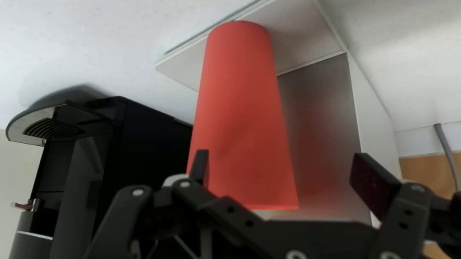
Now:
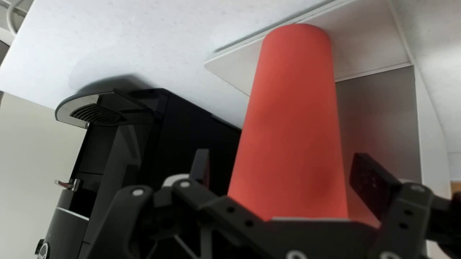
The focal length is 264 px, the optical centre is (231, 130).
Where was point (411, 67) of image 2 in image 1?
[344, 54]
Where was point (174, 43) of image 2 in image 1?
[123, 49]
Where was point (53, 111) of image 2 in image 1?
[3, 131]
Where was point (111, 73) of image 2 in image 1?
[62, 85]
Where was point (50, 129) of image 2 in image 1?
[4, 151]
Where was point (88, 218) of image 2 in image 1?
[52, 238]
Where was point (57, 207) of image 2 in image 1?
[17, 231]
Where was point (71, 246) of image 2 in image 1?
out of view
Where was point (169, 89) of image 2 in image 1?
[126, 96]
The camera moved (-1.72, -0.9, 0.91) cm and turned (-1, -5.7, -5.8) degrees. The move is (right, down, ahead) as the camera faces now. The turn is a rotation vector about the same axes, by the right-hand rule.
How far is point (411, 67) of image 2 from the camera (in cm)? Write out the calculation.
Match in image 1: (344, 54)
Lens distortion: small
With the camera's turn undone = (344, 54) rotated by (1, 5.7, 5.8) degrees = (385, 59)
Disparity in x = 385 − 411 = -26 px
Pixels from centre = 385 − 231 = 154 px
Depth = (focal length × move right − pixels from centre × move ahead) / disparity = (264 × (-1.72) − 154 × 0.91) / (-26) = (-454.08 − 140.14) / (-26) = -594.22 / (-26) = 22.9 cm
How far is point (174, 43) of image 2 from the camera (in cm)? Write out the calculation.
Match in image 1: (123, 49)
Lens distortion: small
With the camera's turn undone = (123, 49) rotated by (1, 5.7, 5.8) degrees = (161, 38)
Disparity in x = 161 − 174 = -13 px
Pixels from centre = 161 − 231 = -70 px
Depth = (focal length × move right − pixels from centre × move ahead) / disparity = (264 × (-1.72) − (-70) × 0.91) / (-13) = (-454.08 − (-63.7)) / (-13) = -390.38 / (-13) = 30.0 cm
